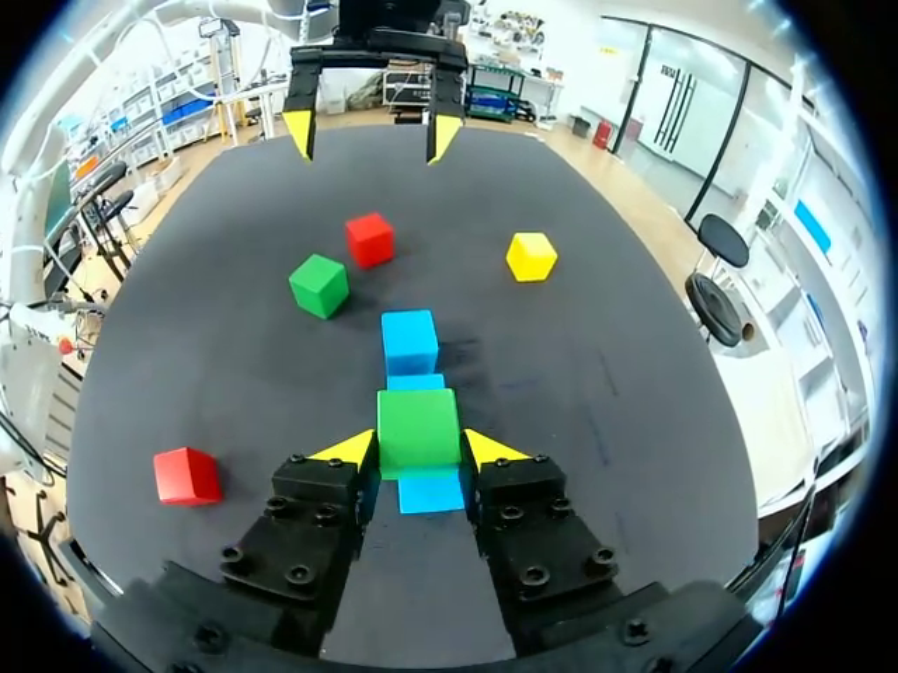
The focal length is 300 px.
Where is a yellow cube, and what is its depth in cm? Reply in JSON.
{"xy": [531, 258], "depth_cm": 22.8}
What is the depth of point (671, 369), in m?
0.206
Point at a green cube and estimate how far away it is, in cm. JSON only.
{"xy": [319, 283], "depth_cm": 18.8}
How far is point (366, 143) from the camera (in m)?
0.406
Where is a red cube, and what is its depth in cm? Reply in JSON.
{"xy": [369, 234], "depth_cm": 22.1}
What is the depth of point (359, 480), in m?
0.075
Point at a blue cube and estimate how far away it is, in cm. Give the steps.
Location: (410, 330)
Edges: (383, 344), (436, 341)
Size in pixels = sqrt((436 - 383)^2 + (344 - 341)^2) = 53 px
Real size: about 3.0 cm
Distance from the camera = focal length * real size / size in pixels = 300 * 3.0 / 53 = 17.0 cm
